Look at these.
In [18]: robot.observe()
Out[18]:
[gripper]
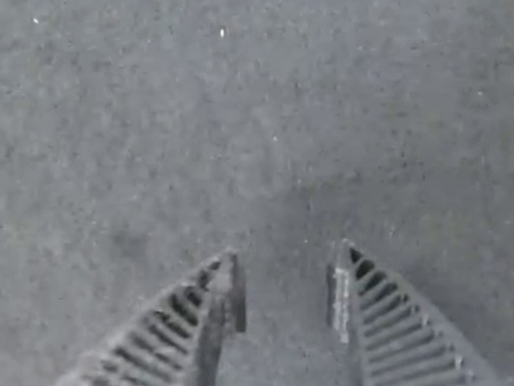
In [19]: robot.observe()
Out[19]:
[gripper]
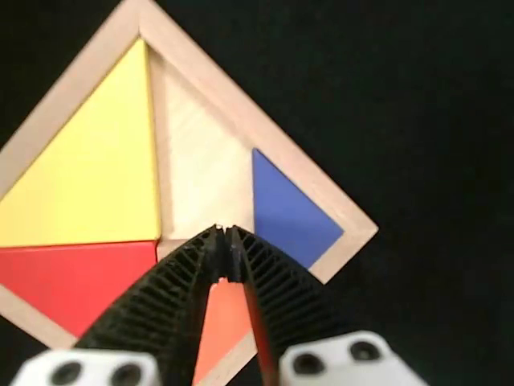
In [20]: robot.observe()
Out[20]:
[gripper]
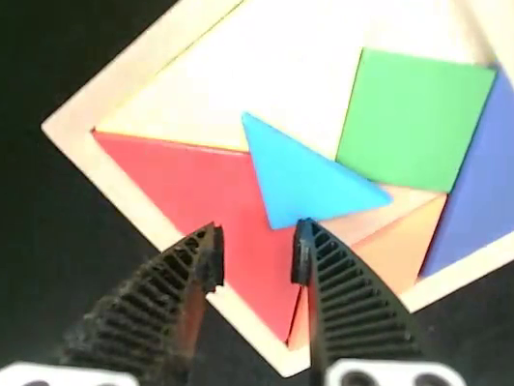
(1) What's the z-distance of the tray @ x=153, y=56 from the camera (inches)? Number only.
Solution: 4.6
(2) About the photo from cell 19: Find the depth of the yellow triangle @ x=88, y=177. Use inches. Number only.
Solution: 5.2
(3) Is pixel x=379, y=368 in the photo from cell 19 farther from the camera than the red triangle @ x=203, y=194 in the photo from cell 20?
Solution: No
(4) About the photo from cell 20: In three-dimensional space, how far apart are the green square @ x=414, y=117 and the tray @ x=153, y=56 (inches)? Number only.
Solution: 2.9
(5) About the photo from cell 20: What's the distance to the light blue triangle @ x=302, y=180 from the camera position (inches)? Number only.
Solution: 5.1
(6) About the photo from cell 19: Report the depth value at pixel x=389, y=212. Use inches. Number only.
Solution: 6.1
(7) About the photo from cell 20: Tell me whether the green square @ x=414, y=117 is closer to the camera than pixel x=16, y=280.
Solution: Yes
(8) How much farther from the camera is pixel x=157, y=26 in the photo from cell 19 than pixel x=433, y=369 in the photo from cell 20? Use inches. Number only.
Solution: 1.9
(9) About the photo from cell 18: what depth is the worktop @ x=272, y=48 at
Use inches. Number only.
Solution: 6.0
